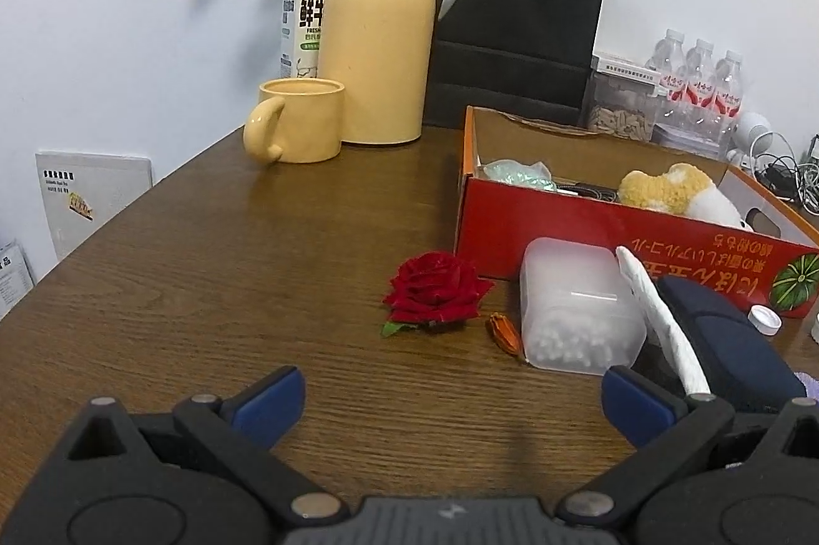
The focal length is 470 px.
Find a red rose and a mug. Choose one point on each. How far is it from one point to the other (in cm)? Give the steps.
Red rose: pixel (436, 286), depth ≈ 25.3 cm
Mug: pixel (298, 121), depth ≈ 44.3 cm
Offset across the image ≈ 21.3 cm
Depth offset = 44.3 - 25.3 = 19.0 cm
Total distance = √(offset across the image² + depth offset²) = √(21.3² + 19.0²) = 28.5 cm
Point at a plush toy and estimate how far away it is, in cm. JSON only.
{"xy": [670, 188], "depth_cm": 40.4}
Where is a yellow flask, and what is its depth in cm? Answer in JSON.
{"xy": [382, 45], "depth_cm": 48.6}
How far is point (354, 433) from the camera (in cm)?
19.6
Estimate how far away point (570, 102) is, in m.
0.644
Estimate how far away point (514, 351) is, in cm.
25.2
